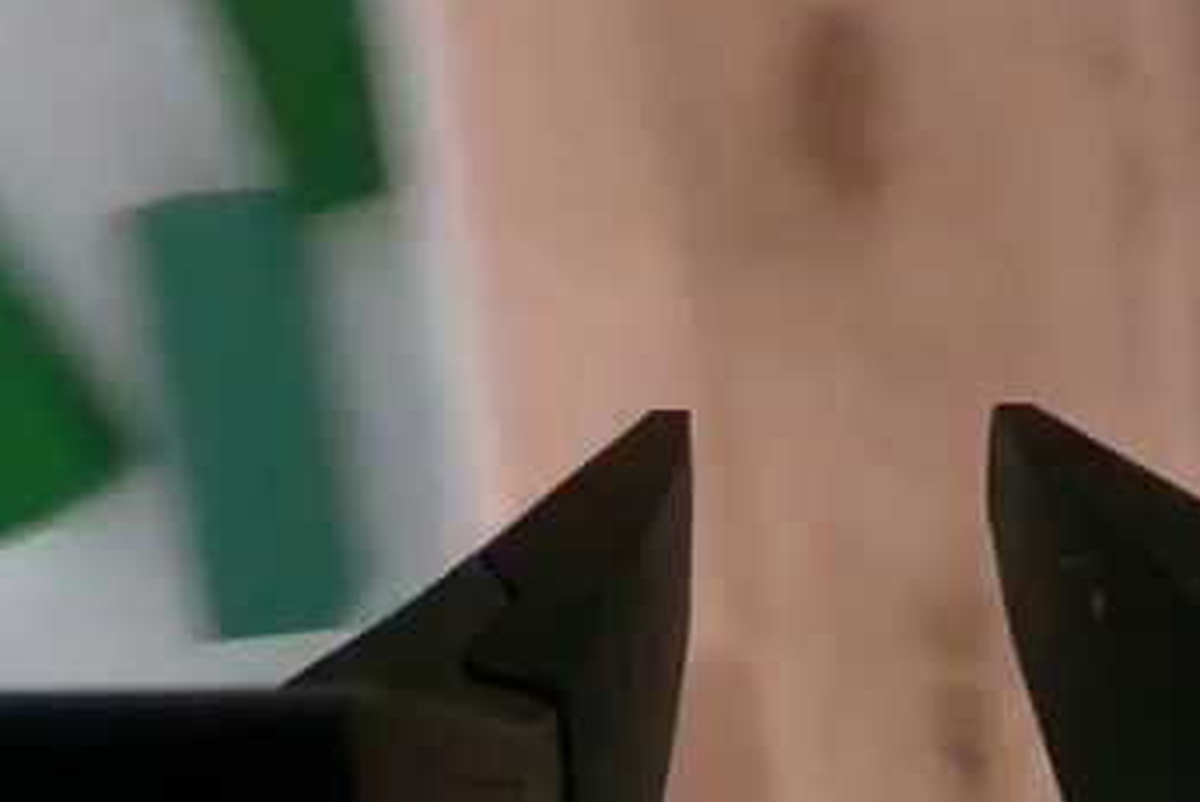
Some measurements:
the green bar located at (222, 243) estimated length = 3.1 inches
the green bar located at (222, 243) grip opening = 1.0 inches
